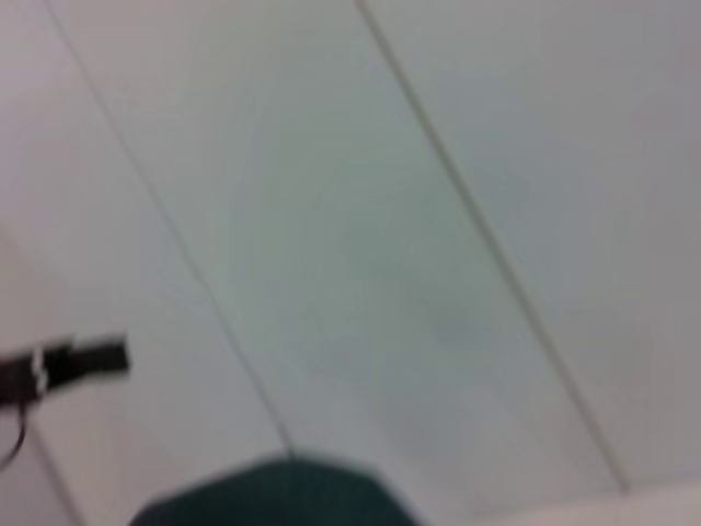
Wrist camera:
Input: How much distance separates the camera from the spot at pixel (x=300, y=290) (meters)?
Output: 0.645
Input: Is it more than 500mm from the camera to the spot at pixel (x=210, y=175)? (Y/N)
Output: Y
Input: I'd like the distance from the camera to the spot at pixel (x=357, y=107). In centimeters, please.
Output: 54.0
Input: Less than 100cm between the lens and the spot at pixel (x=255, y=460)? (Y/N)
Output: Y
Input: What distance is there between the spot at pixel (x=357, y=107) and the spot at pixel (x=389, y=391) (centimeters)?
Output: 25.9
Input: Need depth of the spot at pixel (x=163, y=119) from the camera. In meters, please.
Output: 0.696
